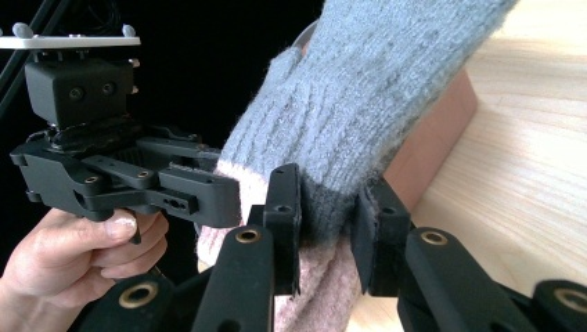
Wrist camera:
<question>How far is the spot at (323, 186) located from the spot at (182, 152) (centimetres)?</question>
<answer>~11 cm</answer>
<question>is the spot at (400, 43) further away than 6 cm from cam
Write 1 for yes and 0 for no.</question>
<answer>1</answer>
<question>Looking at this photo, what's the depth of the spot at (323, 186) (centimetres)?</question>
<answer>~9 cm</answer>
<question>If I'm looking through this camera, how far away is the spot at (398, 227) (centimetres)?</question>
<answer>~7 cm</answer>
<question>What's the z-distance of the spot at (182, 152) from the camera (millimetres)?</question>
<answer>~172 mm</answer>
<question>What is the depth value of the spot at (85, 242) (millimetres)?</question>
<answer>~157 mm</answer>
